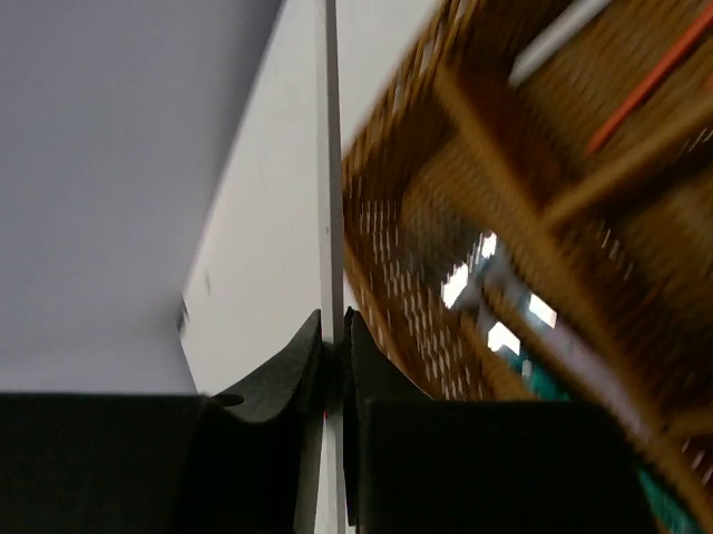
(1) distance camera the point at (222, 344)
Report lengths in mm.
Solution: Roughly 653 millimeters.
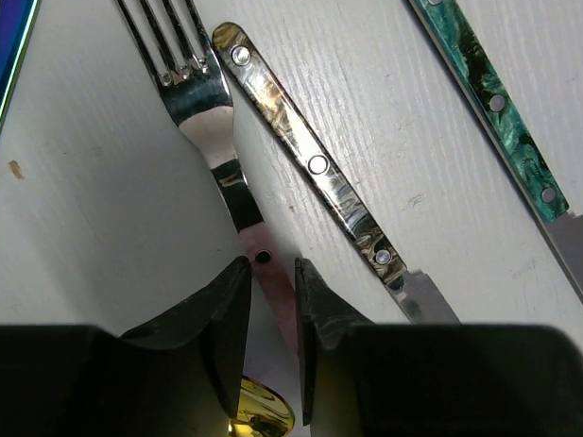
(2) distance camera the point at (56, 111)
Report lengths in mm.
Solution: Roughly 128 millimeters.
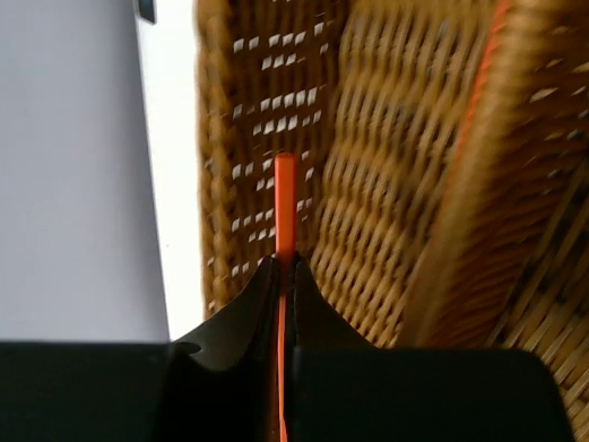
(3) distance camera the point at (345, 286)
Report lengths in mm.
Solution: Roughly 214 millimeters.
